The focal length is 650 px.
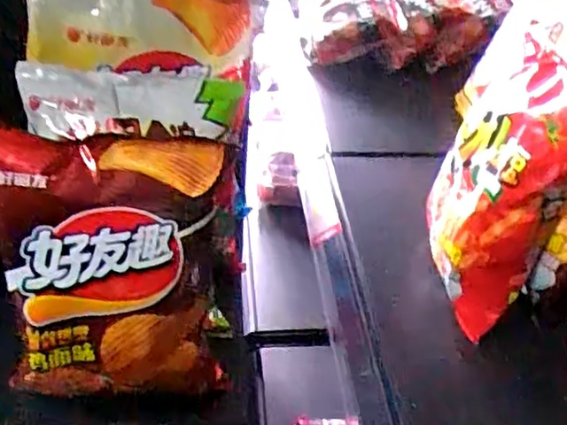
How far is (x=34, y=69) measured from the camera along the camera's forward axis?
1.660 feet

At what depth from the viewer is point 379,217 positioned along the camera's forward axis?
922mm

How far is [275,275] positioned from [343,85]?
1.477ft

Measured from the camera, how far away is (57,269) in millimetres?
425

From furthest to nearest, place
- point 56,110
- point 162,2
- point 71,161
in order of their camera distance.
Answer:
1. point 162,2
2. point 56,110
3. point 71,161

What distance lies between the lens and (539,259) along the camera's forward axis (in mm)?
575

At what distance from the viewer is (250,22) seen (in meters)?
0.586

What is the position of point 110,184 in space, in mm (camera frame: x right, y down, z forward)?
(-109, -18, 411)

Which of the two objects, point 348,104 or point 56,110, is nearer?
point 56,110

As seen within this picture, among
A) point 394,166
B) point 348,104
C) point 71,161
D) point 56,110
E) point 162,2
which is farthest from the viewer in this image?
point 348,104

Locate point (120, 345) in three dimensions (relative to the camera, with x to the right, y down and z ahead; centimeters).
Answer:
(-11.3, 9.3, 45.4)

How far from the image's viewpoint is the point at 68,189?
408 mm

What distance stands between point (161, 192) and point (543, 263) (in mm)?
353

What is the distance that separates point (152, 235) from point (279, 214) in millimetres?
851

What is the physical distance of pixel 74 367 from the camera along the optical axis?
464mm

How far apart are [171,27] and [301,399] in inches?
23.86

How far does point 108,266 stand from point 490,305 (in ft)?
1.075

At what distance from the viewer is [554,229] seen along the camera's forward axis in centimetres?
55.4

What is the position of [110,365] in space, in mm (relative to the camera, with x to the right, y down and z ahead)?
(-123, 109, 463)

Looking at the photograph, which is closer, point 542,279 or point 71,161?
point 71,161

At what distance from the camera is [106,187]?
0.411 meters

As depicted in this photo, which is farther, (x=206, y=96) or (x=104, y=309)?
(x=206, y=96)

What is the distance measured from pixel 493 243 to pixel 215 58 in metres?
0.290
